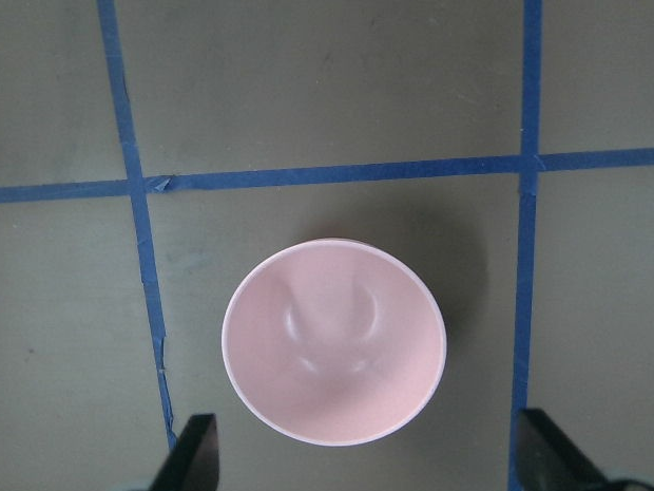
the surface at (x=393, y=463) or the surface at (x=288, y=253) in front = The surface at (x=288, y=253)
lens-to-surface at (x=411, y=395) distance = 27.6 cm
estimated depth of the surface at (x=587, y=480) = 11.0 cm
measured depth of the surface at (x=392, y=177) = 29.0 cm
